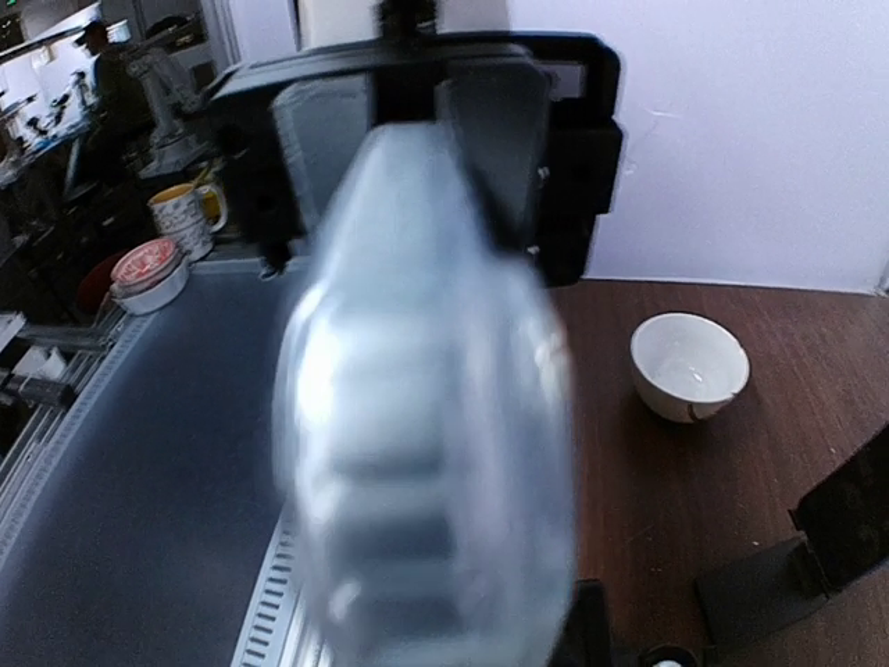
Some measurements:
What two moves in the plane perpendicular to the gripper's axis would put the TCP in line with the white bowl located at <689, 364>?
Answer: 242mm right, 123mm down.
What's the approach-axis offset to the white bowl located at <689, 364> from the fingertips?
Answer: Approximately 330mm.
